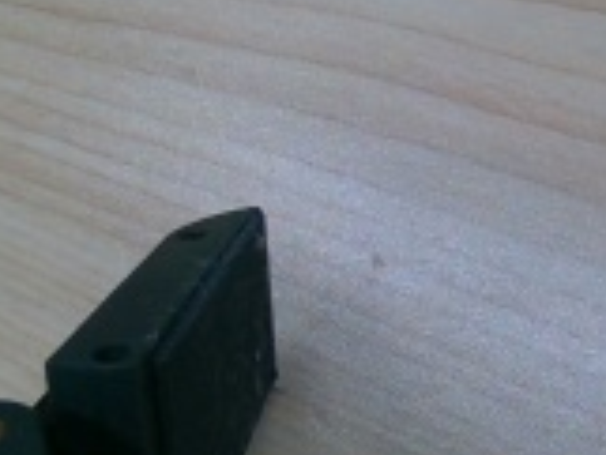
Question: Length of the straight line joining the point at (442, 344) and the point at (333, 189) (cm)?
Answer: 2.8 cm or so.

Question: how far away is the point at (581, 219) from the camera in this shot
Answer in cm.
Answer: That's 11.0 cm.

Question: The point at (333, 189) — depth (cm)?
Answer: Estimated at 11.9 cm.

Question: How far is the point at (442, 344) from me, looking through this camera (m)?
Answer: 0.105 m, roughly.

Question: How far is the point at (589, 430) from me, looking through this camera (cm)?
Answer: 9.6 cm or so.

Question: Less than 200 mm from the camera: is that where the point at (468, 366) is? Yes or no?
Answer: yes

